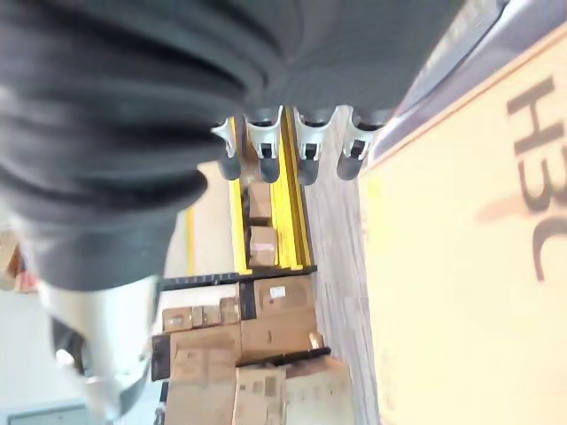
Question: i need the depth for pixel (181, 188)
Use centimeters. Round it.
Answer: 8 cm

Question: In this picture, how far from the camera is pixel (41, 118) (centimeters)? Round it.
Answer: 7 cm

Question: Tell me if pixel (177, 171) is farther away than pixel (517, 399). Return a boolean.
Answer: False

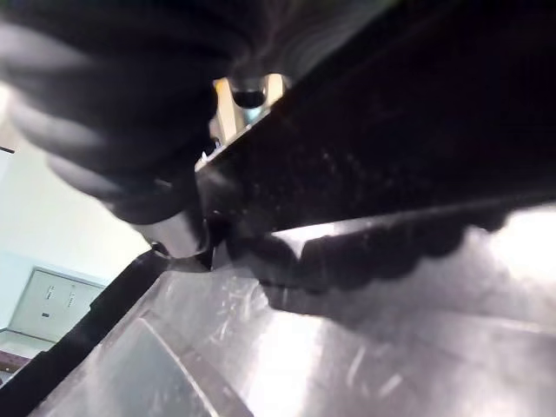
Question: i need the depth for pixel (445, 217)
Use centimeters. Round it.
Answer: 7 cm

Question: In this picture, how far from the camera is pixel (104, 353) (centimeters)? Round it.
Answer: 16 cm

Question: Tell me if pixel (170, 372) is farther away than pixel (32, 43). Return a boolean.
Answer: True

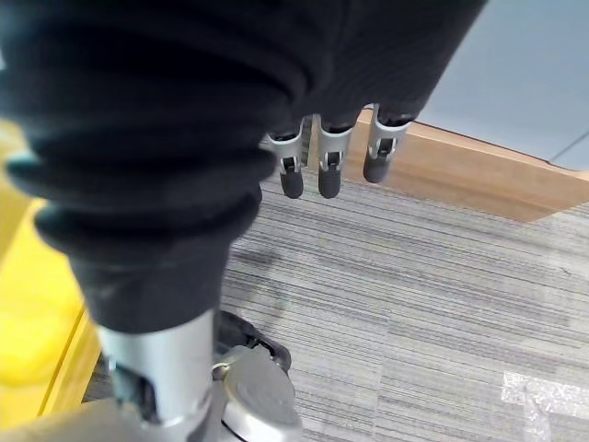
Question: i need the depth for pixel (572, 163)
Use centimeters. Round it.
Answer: 49 cm

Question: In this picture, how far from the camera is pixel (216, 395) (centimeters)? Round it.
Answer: 23 cm

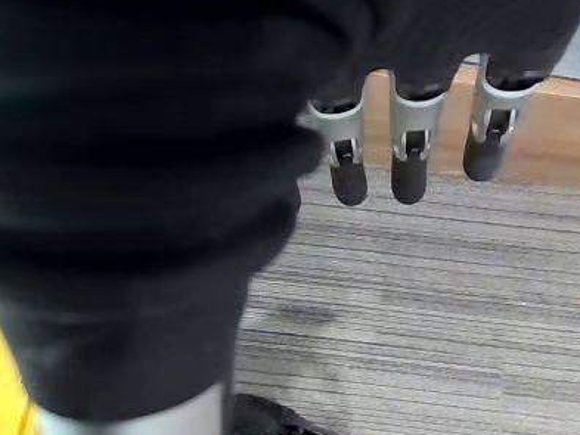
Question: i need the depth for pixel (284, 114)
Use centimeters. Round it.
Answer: 7 cm

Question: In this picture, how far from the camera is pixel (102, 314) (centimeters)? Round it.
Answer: 7 cm

